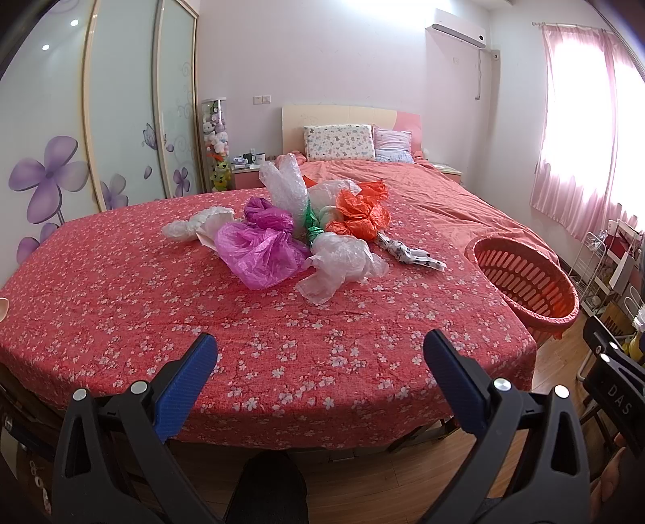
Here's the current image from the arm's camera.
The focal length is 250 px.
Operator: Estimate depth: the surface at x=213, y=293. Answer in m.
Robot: 0.29
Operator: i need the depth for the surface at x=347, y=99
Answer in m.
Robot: 2.13
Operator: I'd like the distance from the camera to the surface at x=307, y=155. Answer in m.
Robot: 2.11
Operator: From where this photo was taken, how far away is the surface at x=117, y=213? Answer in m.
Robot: 0.55
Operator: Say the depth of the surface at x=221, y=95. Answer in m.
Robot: 1.91
